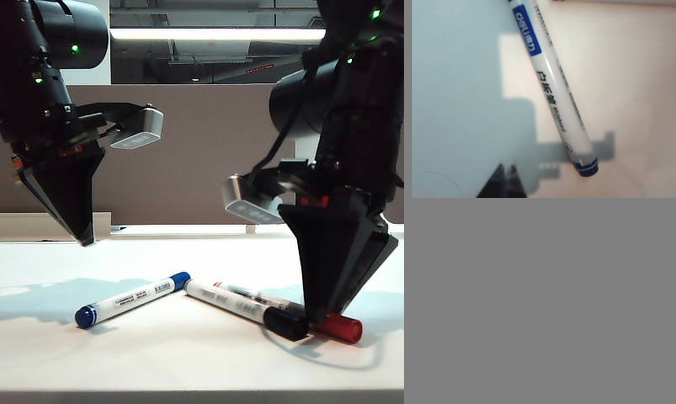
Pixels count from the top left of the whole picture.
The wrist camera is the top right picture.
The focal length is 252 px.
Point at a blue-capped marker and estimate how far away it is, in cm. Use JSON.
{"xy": [540, 58], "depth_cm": 14.2}
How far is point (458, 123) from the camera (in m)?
0.157
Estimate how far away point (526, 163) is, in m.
0.163
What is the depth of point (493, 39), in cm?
15.3
